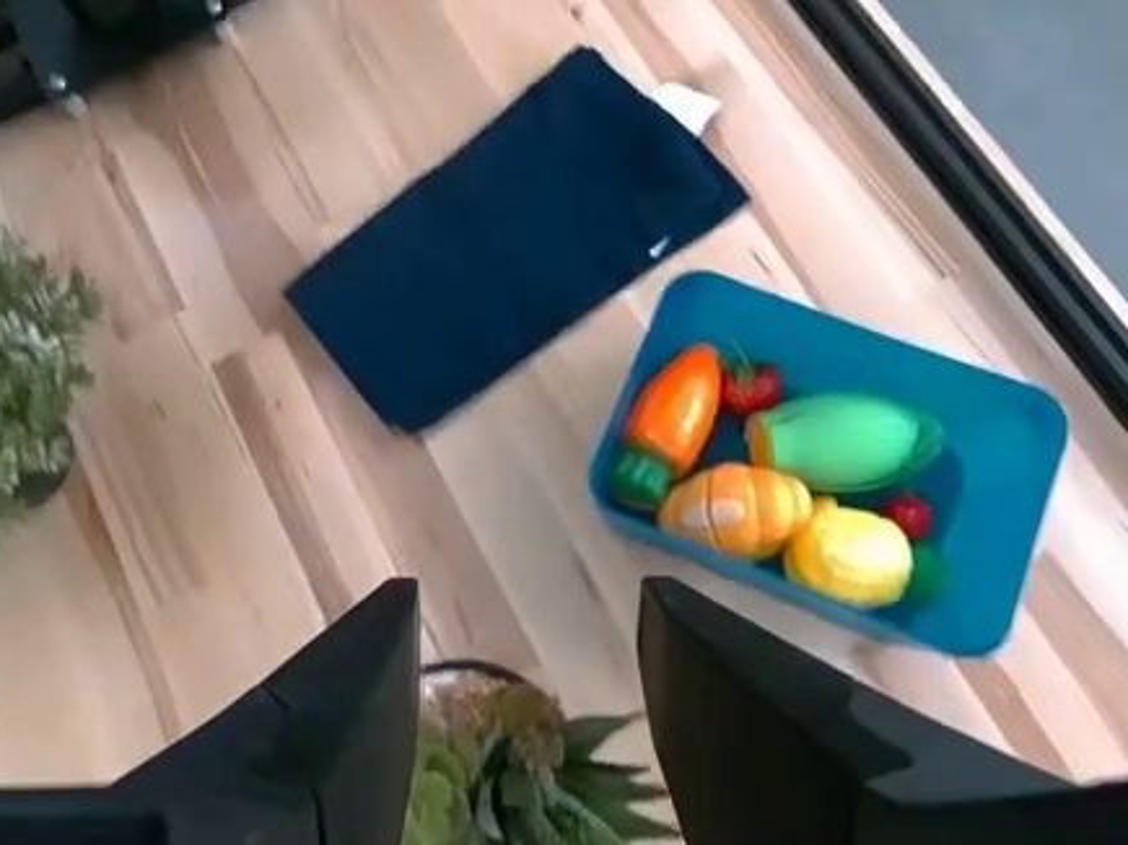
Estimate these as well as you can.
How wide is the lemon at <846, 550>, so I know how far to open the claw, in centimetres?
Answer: 5.3
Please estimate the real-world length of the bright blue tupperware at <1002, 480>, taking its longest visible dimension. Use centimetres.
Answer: 19.0
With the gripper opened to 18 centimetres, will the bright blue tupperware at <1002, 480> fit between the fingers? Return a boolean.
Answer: true
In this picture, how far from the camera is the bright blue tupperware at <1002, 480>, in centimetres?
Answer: 39.3
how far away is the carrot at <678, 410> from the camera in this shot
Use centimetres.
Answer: 41.3
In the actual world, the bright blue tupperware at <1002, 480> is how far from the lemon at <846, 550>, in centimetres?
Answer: 8.9
